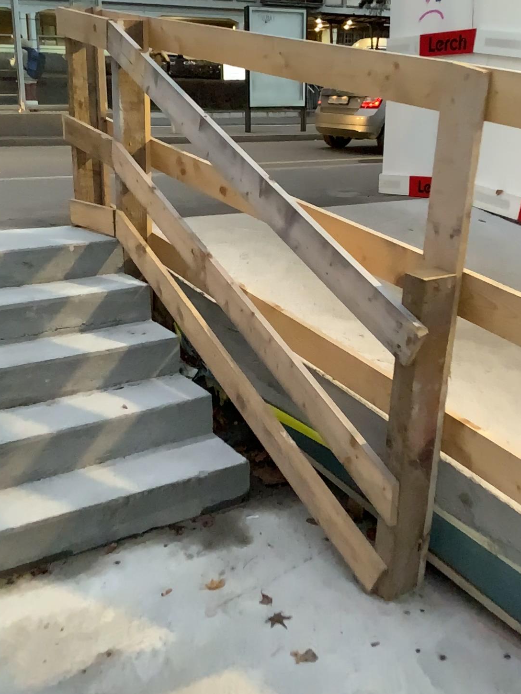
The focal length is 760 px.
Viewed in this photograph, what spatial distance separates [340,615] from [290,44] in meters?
1.80

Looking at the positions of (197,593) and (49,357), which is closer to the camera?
(197,593)

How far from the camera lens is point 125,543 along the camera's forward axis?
2.61 m

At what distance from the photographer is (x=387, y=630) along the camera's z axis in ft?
7.25

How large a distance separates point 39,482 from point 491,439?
5.02 ft

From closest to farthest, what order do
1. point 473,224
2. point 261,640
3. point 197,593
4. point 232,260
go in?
point 261,640 < point 197,593 < point 232,260 < point 473,224

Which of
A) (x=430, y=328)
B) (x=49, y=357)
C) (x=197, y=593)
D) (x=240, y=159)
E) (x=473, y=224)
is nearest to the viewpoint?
(x=430, y=328)

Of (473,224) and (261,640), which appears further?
(473,224)

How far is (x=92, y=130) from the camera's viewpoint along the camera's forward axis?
3807 millimetres

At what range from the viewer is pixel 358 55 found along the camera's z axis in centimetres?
221

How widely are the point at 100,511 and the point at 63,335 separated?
84 cm

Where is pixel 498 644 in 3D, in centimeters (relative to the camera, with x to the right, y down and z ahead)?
(65, 81, 215)

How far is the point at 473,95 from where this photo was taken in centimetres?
187

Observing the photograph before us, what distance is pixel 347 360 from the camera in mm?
2609

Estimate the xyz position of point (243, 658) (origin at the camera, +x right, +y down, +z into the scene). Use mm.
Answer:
(-45, 839, 2112)

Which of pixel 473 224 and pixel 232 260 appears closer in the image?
pixel 232 260

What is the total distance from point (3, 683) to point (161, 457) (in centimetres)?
102

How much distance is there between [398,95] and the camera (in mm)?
2084

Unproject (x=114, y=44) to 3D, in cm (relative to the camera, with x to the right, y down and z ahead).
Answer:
(-61, -127, 312)

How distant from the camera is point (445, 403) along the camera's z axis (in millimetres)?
2483

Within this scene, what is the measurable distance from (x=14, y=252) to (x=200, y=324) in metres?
1.02

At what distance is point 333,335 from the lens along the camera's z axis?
2.82 metres

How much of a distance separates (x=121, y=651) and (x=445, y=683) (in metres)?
0.86
